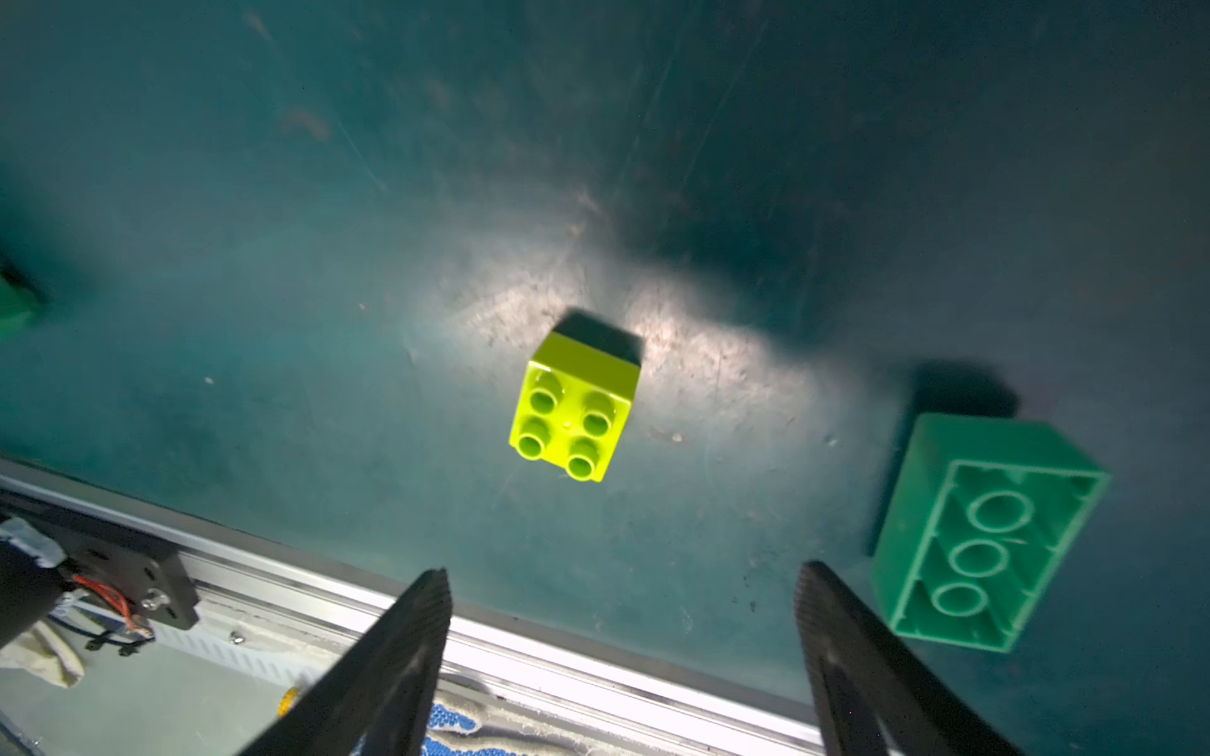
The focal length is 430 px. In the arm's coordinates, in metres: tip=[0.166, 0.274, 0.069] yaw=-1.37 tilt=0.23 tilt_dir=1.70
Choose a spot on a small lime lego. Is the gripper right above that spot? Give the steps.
Small lime lego: pixel (573, 415)
Where the gripper would land: (639, 430)
Gap right in the picture ≈ -0.017 m
Gap up in the picture ≈ 0.016 m
Picture right, in the arm's axes = (cos(yaw), sin(yaw)) = (cos(-1.37), sin(-1.37)) = (0.199, -0.980)
Picture up, in the arm's axes = (-sin(yaw), cos(yaw)) = (0.980, 0.199)
Move = gap right · picture right + gap up · picture up = -0.017 · (0.199, -0.980) + 0.016 · (0.980, 0.199) = (0.012, 0.020) m
New position = tip + move = (0.166, 0.274) + (0.012, 0.020) = (0.178, 0.294) m
Distance to move = √(0.012² + 0.020²) = 0.023 m
Lined up (within 0.02 m)? 0.023 ≥ 0.02, so no
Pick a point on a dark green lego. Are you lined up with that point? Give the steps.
Dark green lego: pixel (983, 537)
Where the gripper would land: (639, 430)
Gap right in the picture ≈ 0.094 m
Gap up in the picture ≈ -0.004 m
Picture right, in the arm's axes = (cos(yaw), sin(yaw)) = (cos(-1.37), sin(-1.37)) = (0.199, -0.980)
Picture up, in the arm's axes = (-sin(yaw), cos(yaw)) = (0.980, 0.199)
Move = gap right · picture right + gap up · picture up = 0.094 · (0.199, -0.980) + (-0.004) · (0.980, 0.199) = (0.015, -0.093) m
New position = tip + move = (0.166, 0.274) + (0.015, -0.093) = (0.181, 0.181) m
Distance to move = √(0.015² + (-0.093)²) = 0.094 m
Lined up (within 0.02 m)? 0.094 ≥ 0.02, so no
